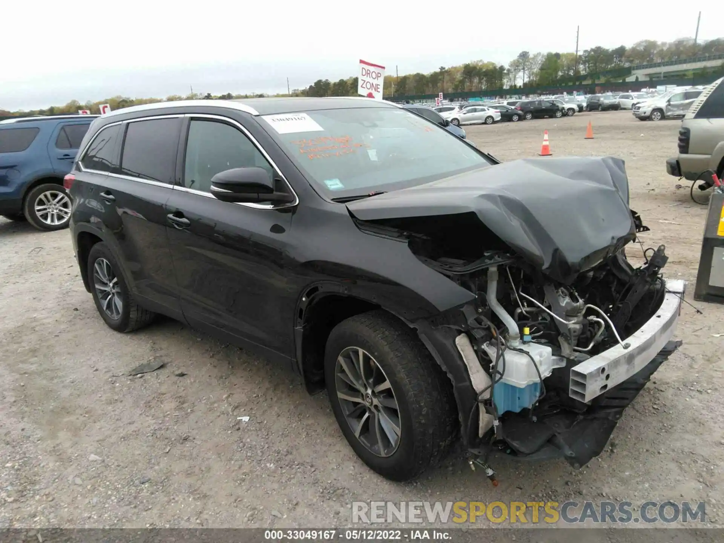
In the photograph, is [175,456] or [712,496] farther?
[175,456]

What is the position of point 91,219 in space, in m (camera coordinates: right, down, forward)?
(-2.36, -0.45, 4.65)

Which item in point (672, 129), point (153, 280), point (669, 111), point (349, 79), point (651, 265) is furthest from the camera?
point (349, 79)

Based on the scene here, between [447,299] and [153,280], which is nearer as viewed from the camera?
[447,299]

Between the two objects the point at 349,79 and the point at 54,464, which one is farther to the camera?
the point at 349,79

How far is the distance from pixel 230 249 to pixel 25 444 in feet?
5.93

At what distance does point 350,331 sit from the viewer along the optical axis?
2.70 metres

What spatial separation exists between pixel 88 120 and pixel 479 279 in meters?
9.93

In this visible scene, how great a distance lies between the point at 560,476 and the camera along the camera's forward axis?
9.18 feet

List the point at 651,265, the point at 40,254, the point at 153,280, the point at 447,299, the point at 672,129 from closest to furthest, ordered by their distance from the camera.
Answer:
the point at 447,299 → the point at 651,265 → the point at 153,280 → the point at 40,254 → the point at 672,129

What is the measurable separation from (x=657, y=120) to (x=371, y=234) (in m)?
31.1

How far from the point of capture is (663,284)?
3.03 metres

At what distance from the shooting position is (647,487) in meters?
2.66

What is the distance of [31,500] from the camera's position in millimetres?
2869

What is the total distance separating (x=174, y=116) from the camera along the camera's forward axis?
12.7 feet

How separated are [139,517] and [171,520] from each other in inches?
6.9

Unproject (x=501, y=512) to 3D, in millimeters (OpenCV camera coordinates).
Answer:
(680, 1174, 2598)

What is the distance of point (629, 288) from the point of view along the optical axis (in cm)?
305

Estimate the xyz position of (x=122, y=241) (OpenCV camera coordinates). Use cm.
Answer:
(-195, -25, 434)

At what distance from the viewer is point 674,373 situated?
359 cm

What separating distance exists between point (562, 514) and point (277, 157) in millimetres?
2376

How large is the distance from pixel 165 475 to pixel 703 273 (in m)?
4.47

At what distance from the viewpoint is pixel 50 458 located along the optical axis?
322 cm
